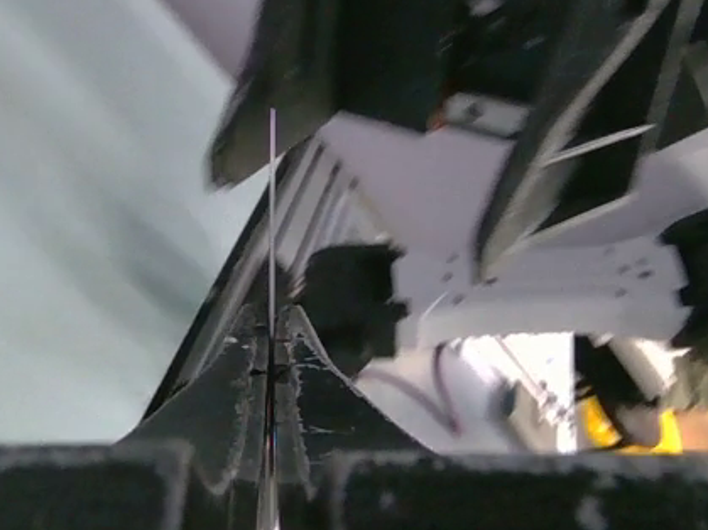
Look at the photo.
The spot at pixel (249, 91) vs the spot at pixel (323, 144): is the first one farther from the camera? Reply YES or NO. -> NO
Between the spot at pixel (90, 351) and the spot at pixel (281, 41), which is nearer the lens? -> The spot at pixel (281, 41)
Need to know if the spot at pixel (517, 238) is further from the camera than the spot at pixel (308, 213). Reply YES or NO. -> NO
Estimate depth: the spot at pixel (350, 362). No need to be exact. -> 53 centimetres
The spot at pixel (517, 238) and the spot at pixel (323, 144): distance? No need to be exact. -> 66 centimetres
